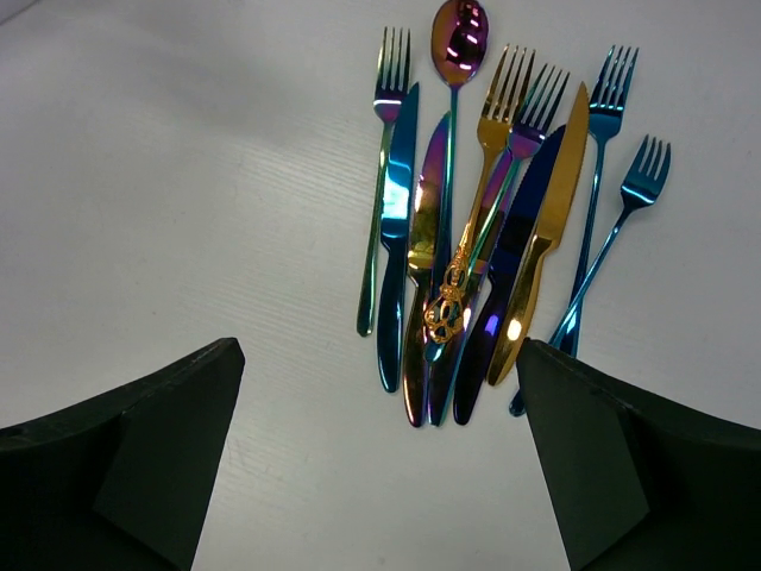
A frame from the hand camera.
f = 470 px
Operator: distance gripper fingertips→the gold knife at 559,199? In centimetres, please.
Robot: ~21.9 centimetres.
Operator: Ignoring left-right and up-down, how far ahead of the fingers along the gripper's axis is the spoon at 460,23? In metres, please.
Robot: ~0.251 metres.
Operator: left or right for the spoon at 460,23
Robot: Right.
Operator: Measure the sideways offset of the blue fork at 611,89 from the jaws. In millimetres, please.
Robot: Right: 159 millimetres.
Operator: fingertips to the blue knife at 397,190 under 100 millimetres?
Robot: No.
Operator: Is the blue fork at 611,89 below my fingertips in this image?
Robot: No.
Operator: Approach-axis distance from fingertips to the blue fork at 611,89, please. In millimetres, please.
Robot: ~227 millimetres.
